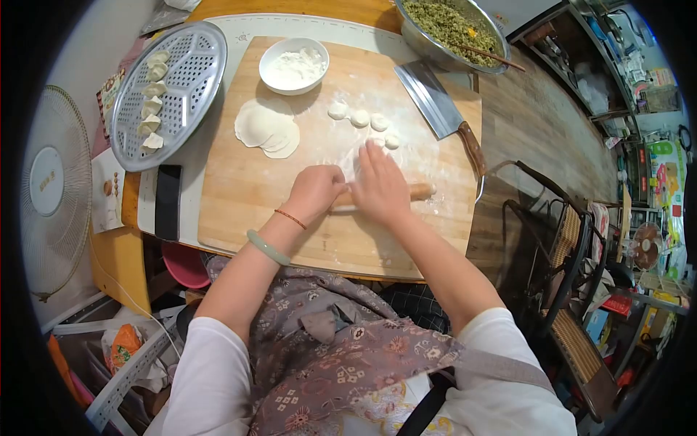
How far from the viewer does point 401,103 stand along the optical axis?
1.411 ft

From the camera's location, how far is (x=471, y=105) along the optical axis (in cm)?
46.2

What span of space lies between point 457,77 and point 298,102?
1.357ft

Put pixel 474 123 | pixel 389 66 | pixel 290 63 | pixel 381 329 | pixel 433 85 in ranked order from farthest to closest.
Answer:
pixel 433 85 > pixel 474 123 > pixel 389 66 > pixel 290 63 > pixel 381 329

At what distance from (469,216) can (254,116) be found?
0.505 metres

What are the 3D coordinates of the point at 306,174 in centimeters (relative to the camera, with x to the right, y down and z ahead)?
(-8.5, -6.0, 33.2)

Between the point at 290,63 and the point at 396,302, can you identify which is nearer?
the point at 290,63

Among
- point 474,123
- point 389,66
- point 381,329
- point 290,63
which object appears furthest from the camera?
point 474,123

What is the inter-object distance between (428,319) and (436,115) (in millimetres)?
449

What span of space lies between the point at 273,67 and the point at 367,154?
26.1cm

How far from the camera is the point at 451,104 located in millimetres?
447

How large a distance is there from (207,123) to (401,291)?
56.4cm

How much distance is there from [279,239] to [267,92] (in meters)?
0.303

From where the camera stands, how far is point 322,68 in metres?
0.351

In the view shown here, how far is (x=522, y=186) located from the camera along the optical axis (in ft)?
4.004

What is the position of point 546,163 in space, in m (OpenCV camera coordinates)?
(1.405, -0.383, 1.243)

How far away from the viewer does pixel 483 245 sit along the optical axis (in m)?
1.121

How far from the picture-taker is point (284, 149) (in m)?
0.385

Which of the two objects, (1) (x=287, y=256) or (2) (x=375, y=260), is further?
(2) (x=375, y=260)

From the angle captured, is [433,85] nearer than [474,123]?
No

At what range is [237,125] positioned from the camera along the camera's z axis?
35.7 cm

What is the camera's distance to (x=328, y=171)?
33.8 centimetres

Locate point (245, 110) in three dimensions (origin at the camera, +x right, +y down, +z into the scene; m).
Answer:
(-0.226, -0.201, 0.357)
